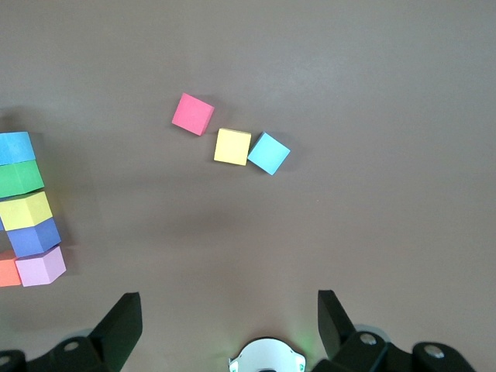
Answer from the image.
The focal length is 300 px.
Forward gap along the tool axis between gripper tips and the red-pink block near <194, 112>? No need to be exact. Say it as you would aloud.
Answer:
Four hundred fourteen millimetres
The yellow block near <233, 142>: how far in front of the fingers, along the direction the hand points? No need to be exact. Say it as you would aloud.
Answer:
Four hundred eighteen millimetres
From the wrist cam's point of view, where is the blue cube near <269, 153> relative to the gripper's aim, horizontally and vertically? No need to be exact. Say it as you would aloud.
Answer:
Right: fifty-two millimetres, then up: seventy-seven millimetres
With depth held fixed, what translation aligns the gripper with the red-pink block near <194, 112>? No need to be exact. Say it as you would aloud.
Answer:
Left: eighty-nine millimetres, then up: one hundred fifty-one millimetres
The blue cube near <269, 153>: still ahead of the fingertips after they advance 200 millimetres in the direction they face? Write 1 for yes and 0 for no.
Answer:
1
in gripper frame, up/down to the yellow block near <233, 142>? No need to be exact. Say it as you would aloud.
Answer:
Up: ninety-six millimetres
